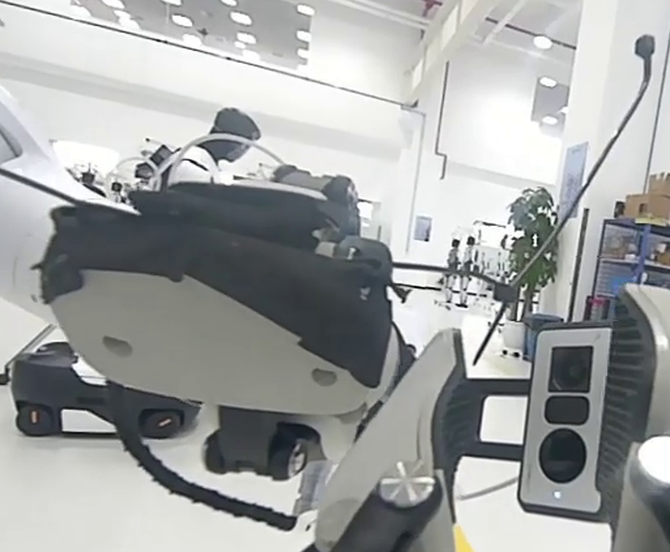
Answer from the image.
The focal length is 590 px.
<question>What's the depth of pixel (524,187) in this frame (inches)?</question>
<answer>257.6</answer>
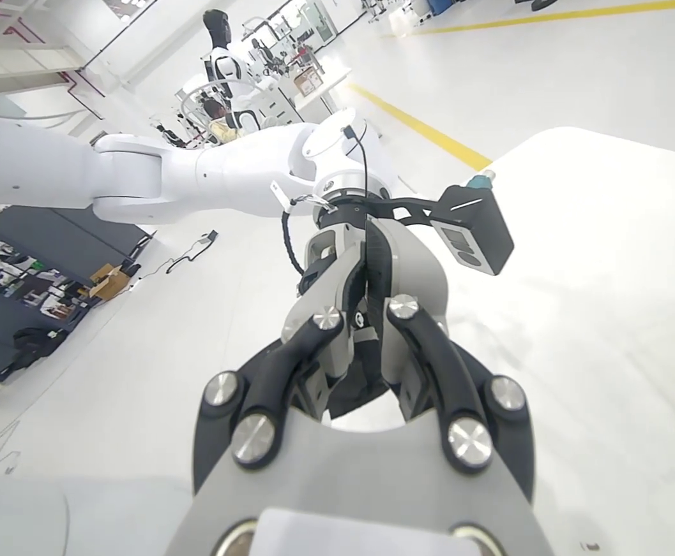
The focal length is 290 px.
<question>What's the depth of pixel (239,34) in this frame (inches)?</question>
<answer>192.8</answer>
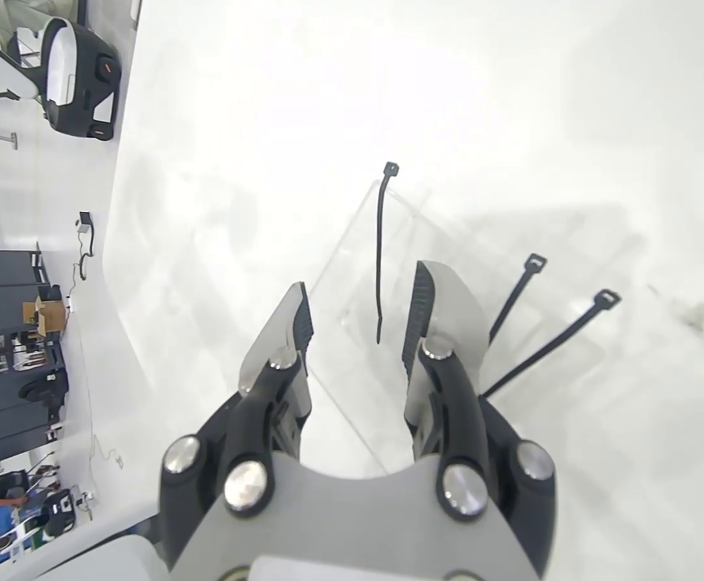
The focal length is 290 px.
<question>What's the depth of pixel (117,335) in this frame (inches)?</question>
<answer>100.1</answer>
